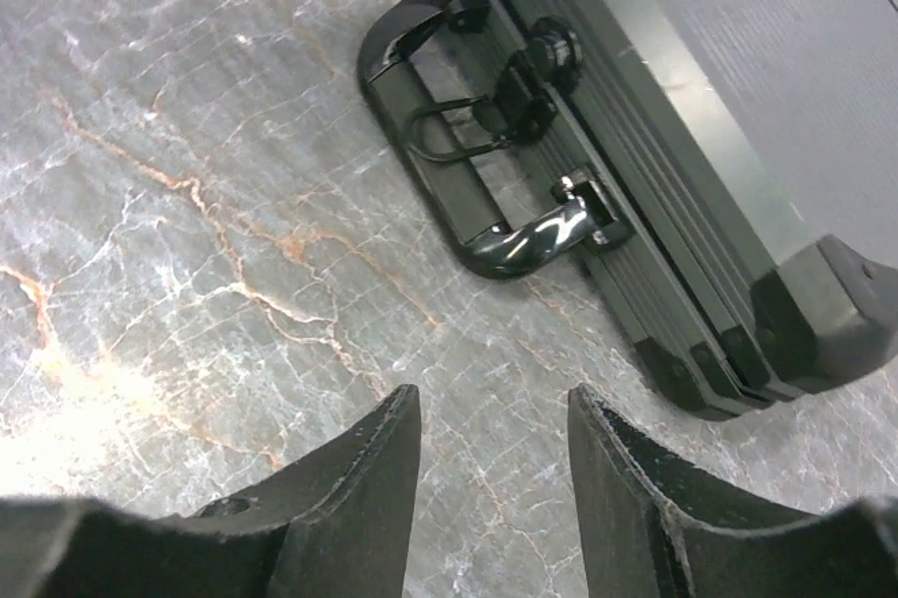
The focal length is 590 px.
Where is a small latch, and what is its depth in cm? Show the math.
Location: (517, 112)
Opposite edges: (427, 160), (577, 52)
Span in pixels = sqrt((577 - 427)**2 + (160 - 52)**2) = 185 px
Real span ~ 7.5 cm
Distance = focal length * real span / span in pixels = 590 * 7.5 / 185 = 23.9 cm
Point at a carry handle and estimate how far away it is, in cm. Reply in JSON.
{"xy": [504, 252], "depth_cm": 25.0}
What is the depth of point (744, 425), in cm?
29.6
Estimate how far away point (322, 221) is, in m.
0.249
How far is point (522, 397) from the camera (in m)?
0.256
